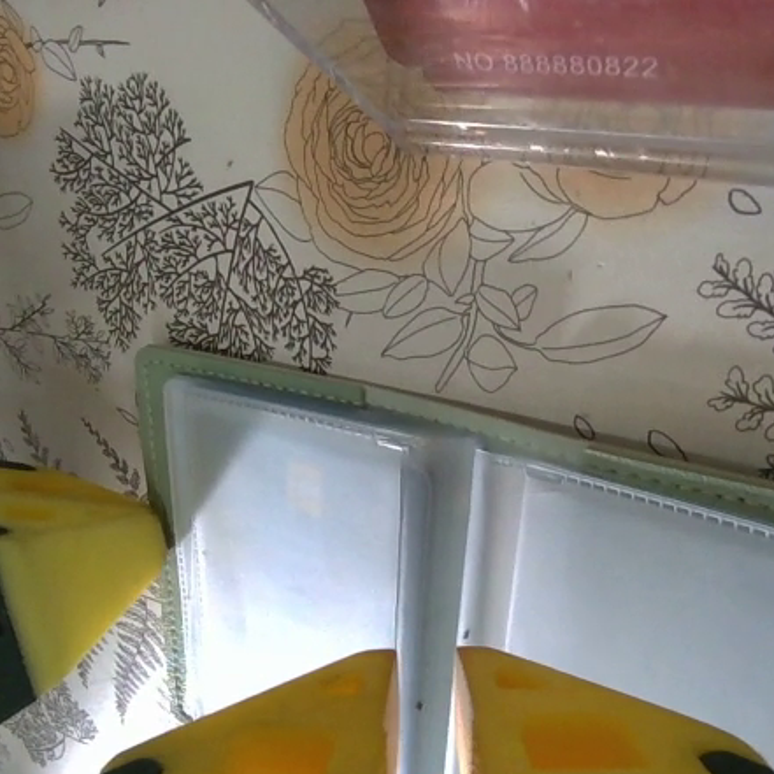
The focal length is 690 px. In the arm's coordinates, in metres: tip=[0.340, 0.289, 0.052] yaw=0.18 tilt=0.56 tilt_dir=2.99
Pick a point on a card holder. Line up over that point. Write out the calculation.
Card holder: at (678, 597)
Spot straight below the gripper: (516, 584)
Gap right in the picture ≈ 0.027 m
Gap up in the picture ≈ 0.004 m
Picture right, in the arm's axes = (cos(yaw), sin(yaw)) = (cos(0.18), sin(0.18)) = (0.984, 0.179)
Picture up, in the arm's axes = (-sin(yaw), cos(yaw)) = (-0.179, 0.984)
Move = gap right * picture right + gap up * picture up = 0.027 * (0.984, 0.179) + 0.004 * (-0.179, 0.984) = (0.026, 0.009) m
New position = tip + move = (0.340, 0.289) + (0.026, 0.009) = (0.366, 0.298) m
Distance to move = sqrt(0.026^2 + 0.009^2) = 0.028 m
Lined up before the move (within 0.02 m)? 0.028 >= 0.02, so no
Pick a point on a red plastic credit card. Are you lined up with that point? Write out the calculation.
Red plastic credit card: at (678, 53)
Spot straight below the gripper: (516, 584)
Gap right in the picture ≈ 0.021 m
Gap up in the picture ≈ 0.082 m
Picture right, in the arm's axes = (cos(yaw), sin(yaw)) = (cos(0.18), sin(0.18)) = (0.984, 0.179)
Picture up, in the arm's axes = (-sin(yaw), cos(yaw)) = (-0.179, 0.984)
Move = gap right * picture right + gap up * picture up = 0.021 * (0.984, 0.179) + 0.082 * (-0.179, 0.984) = (0.006, 0.084) m
New position = tip + move = (0.340, 0.289) + (0.006, 0.084) = (0.346, 0.373) m
Distance to move = sqrt(0.006^2 + 0.084^2) = 0.084 m
Lined up (within 0.02 m)? 0.084 >= 0.02, so no
